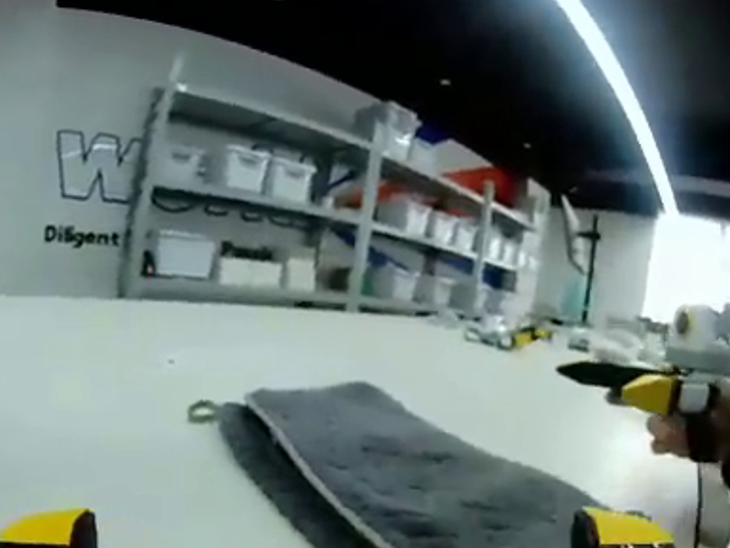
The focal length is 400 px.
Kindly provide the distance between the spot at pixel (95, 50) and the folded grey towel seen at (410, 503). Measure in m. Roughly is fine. 3.1
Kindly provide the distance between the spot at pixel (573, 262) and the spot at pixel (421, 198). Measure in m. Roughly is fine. 2.3
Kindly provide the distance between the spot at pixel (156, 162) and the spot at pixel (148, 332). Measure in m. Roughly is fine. 1.6
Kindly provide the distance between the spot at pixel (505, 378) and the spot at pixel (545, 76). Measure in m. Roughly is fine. 3.2
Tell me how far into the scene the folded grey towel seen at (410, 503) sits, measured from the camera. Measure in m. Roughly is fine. 0.2
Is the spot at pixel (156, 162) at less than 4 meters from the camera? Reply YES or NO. YES.
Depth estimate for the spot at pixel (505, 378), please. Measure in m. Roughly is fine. 0.7
